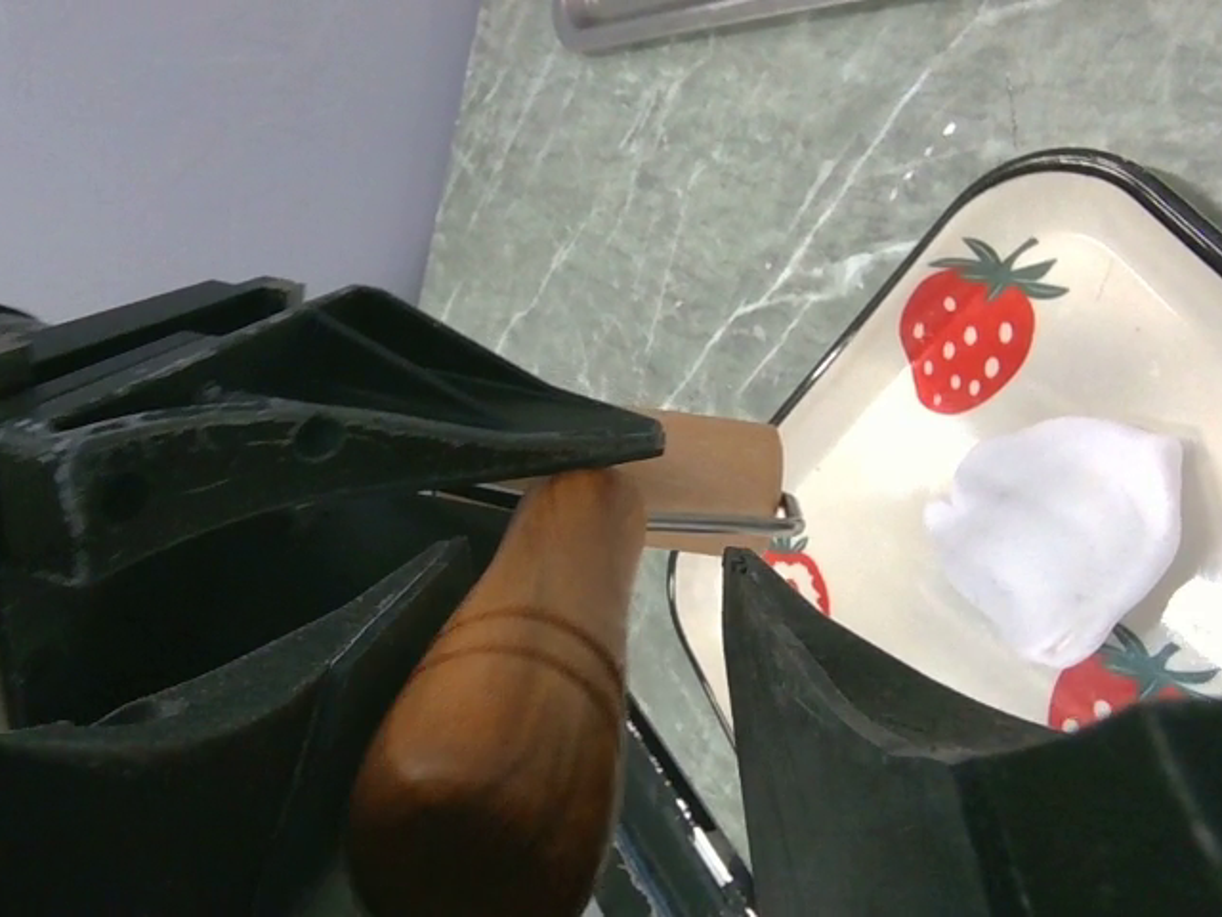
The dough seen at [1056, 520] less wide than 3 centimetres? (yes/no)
No
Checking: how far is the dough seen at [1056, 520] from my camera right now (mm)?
Around 248 millimetres
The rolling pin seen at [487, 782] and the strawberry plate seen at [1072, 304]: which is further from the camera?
The strawberry plate
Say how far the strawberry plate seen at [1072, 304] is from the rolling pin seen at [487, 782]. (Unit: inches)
Around 9.6 inches
